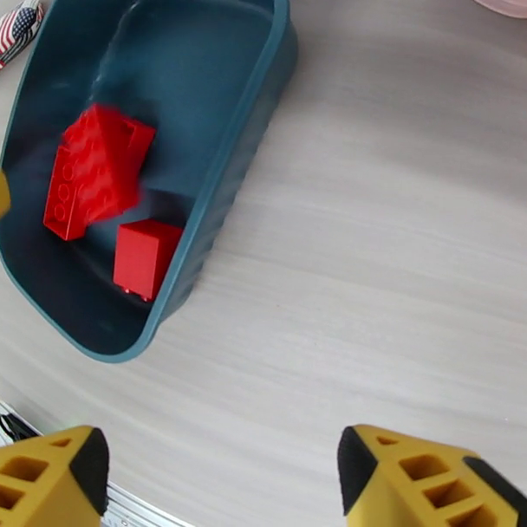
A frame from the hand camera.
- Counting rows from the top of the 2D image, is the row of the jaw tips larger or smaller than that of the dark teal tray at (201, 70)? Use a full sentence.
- The row number is larger for the jaw tips.
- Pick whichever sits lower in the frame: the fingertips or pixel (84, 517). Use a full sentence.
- In the frame, pixel (84, 517) appears lower than the fingertips.
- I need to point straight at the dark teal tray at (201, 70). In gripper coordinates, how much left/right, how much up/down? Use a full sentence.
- The alignment correction needed for the dark teal tray at (201, 70) in the tool frame is 1.9 centimeters to the left and 10.1 centimeters up.
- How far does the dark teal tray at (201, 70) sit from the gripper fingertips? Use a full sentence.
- Measured from the fingertips, the dark teal tray at (201, 70) is 20.4 centimeters away.
